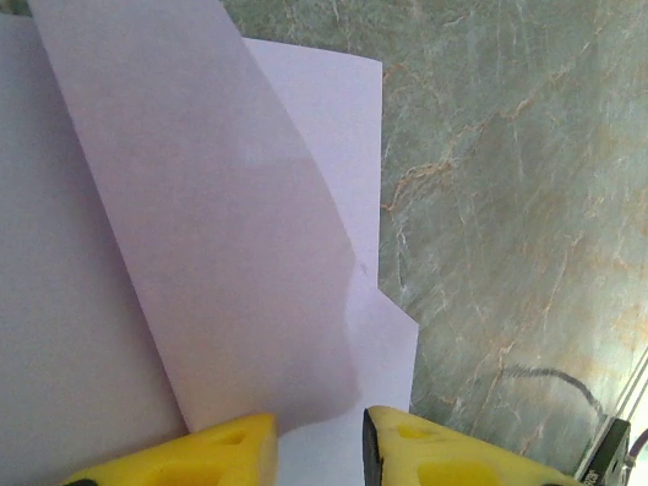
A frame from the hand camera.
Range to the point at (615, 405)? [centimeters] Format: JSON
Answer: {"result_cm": 38.1}
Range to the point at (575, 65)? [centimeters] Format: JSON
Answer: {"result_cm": 20.5}
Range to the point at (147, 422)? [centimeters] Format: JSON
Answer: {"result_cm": 7.8}
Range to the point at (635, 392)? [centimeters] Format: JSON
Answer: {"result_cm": 43.4}
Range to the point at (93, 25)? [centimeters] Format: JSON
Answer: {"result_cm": 6.2}
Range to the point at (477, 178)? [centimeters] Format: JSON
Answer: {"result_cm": 15.3}
